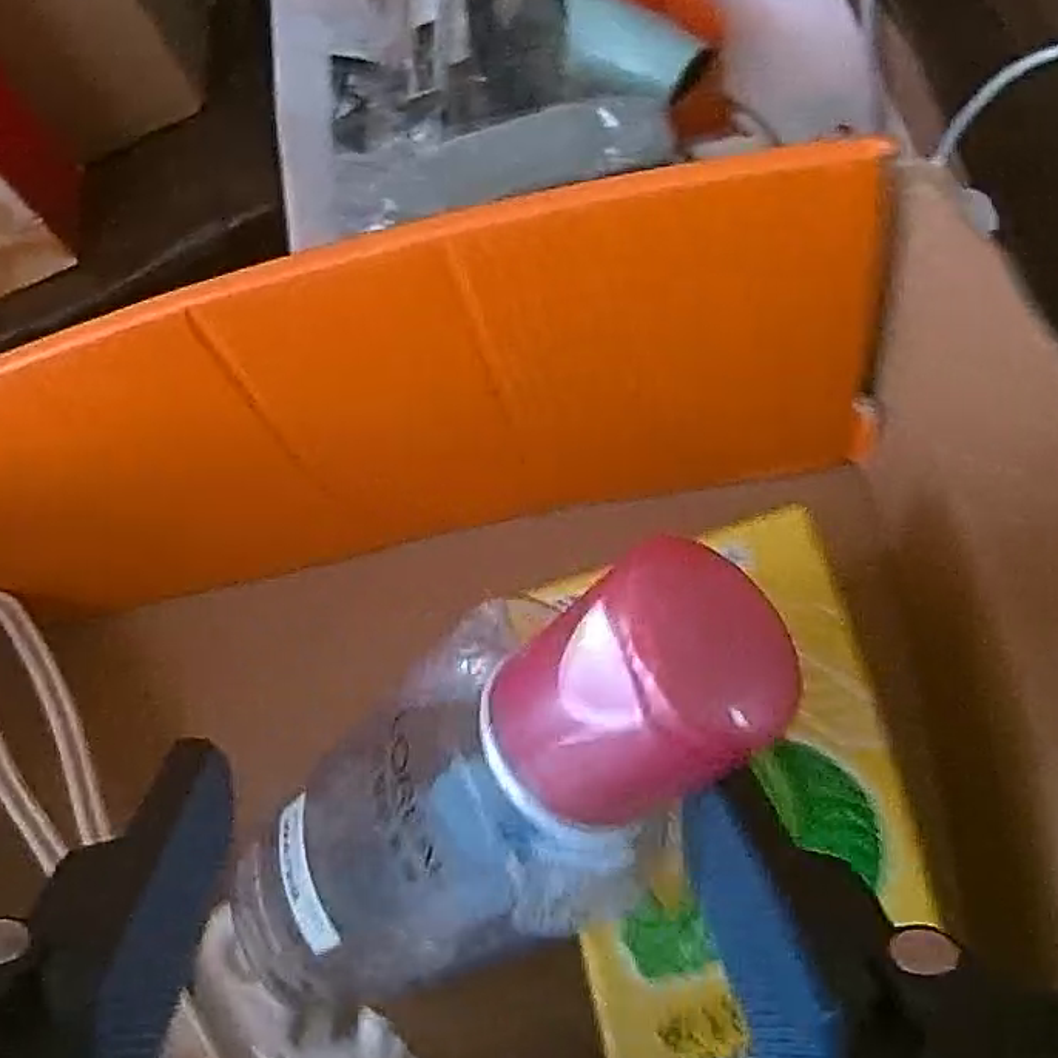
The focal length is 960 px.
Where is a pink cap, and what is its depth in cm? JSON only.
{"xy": [665, 676], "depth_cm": 9.5}
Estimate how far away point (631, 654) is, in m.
0.096
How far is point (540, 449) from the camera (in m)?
0.185
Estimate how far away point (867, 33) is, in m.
0.467
